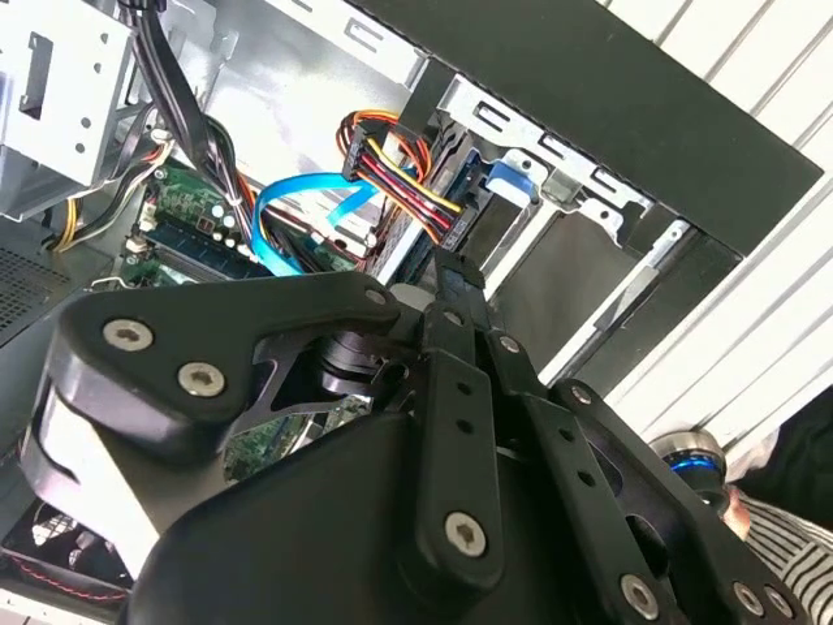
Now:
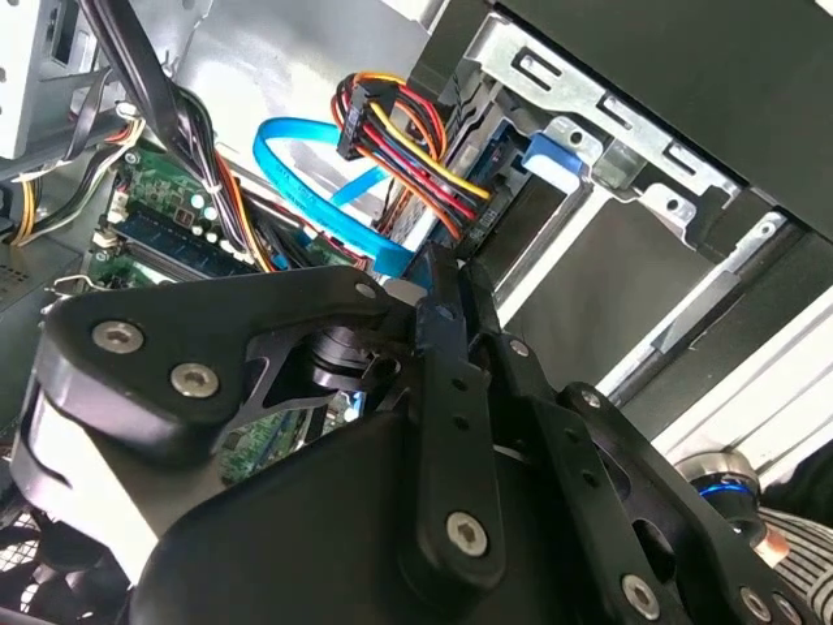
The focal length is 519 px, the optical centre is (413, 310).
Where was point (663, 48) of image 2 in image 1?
[583, 102]
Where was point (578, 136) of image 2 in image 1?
[528, 163]
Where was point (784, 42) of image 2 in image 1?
[670, 97]
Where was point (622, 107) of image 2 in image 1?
[557, 143]
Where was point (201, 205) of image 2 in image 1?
[220, 214]
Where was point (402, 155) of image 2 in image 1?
[393, 179]
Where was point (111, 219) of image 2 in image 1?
[143, 227]
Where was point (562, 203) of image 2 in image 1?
[520, 215]
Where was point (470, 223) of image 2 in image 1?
[447, 231]
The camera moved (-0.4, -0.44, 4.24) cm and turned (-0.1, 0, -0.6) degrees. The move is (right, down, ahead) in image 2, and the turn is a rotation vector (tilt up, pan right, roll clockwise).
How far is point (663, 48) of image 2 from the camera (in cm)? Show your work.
In image 1: (583, 102)
Lens distortion: small
Without the rotation = (583, 102) rotated by (0.1, 0, 0.6) degrees = (585, 103)
Disparity in x = 585 - 663 = -78 px
Pixels from centre = 585 - 413 = 172 px
Depth = (focal length · move right - pixels from centre · move ahead) / disparity = (519 · (-0.4) - 172 · 4.24) / (-78) = (-207.6 - 729.28) / (-78) = -936.88 / (-78) = 12.0 cm
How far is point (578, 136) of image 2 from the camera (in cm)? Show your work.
In image 1: (528, 163)
Lens distortion: small
Without the rotation = (528, 163) rotated by (0.1, 0, 0.6) degrees = (530, 163)
Disparity in x = 530 - 578 = -48 px
Pixels from centre = 530 - 413 = 117 px
Depth = (focal length · move right - pixels from centre · move ahead) / disparity = (519 · (-0.4) - 117 · 4.24) / (-48) = (-207.6 - 496.08) / (-48) = -703.68 / (-48) = 14.7 cm
